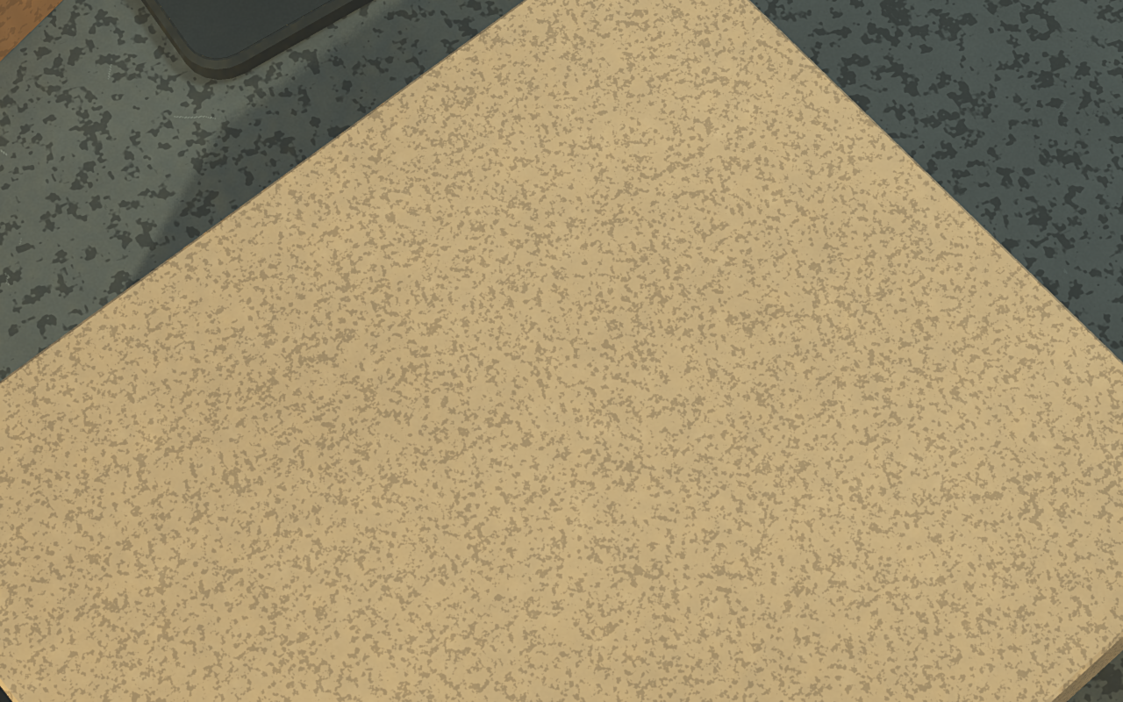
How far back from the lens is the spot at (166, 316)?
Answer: The spot at (166, 316) sits about 42.5 centimetres away.
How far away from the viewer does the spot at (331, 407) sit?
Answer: That's 41.8 centimetres.
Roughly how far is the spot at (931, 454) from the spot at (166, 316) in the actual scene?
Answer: ~15.0 centimetres
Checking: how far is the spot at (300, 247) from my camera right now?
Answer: Roughly 43.1 centimetres.
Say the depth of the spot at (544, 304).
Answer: Depth: 42.7 centimetres.
